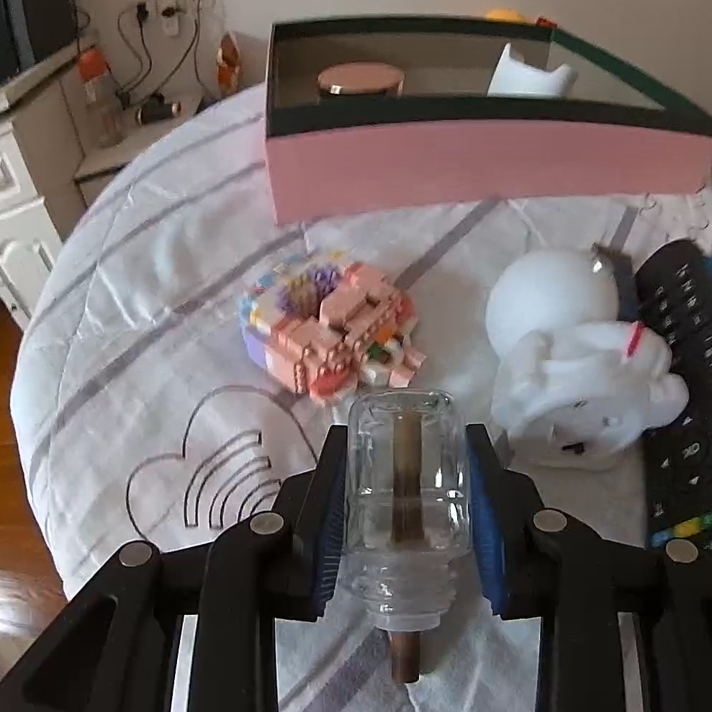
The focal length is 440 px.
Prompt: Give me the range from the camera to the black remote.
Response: 98 mm

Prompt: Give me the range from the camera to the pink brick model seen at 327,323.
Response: 134 mm

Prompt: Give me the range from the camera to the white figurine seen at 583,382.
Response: 99 mm

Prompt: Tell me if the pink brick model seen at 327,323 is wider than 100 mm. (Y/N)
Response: N

